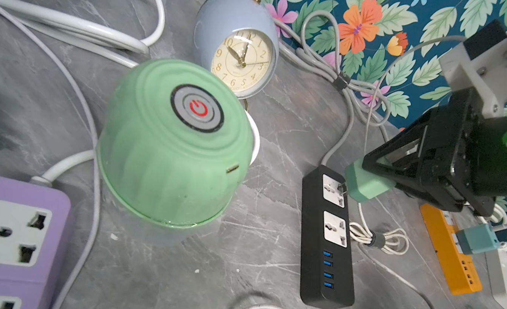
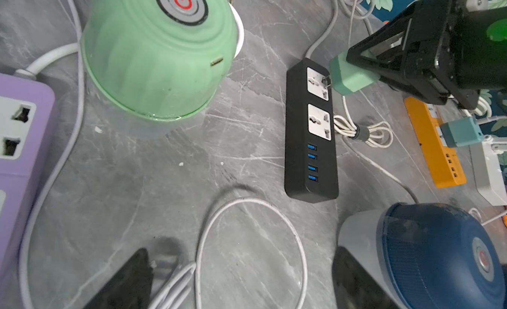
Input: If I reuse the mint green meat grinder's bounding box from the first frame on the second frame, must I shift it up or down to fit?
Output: up
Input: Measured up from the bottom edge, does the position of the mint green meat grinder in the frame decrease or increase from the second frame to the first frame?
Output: decrease
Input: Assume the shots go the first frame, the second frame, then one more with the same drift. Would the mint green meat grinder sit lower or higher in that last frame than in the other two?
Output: higher
